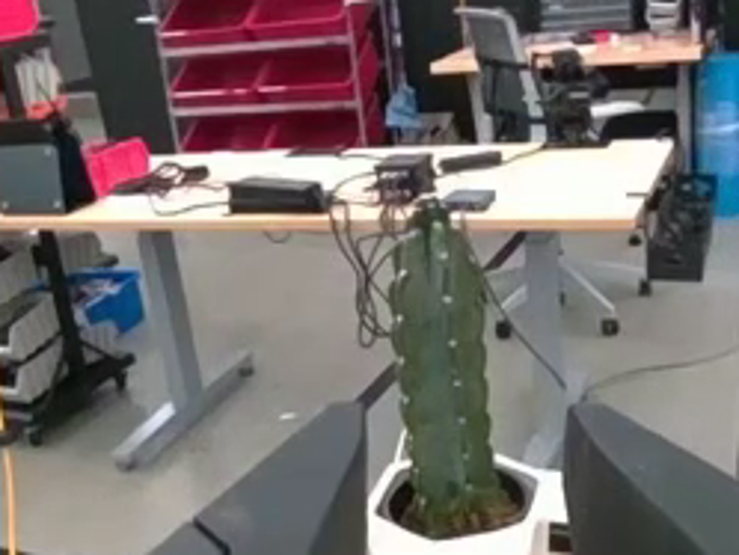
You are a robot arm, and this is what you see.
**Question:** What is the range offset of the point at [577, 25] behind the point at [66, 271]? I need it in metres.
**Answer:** 1.84

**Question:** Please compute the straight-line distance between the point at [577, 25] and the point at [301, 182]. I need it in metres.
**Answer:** 2.99

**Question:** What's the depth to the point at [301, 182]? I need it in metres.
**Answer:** 2.49

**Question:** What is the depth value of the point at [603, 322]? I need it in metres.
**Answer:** 3.37

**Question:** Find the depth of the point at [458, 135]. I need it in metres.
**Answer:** 4.87

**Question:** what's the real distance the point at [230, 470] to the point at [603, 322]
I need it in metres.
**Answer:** 1.41

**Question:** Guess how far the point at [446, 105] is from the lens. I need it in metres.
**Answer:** 5.19

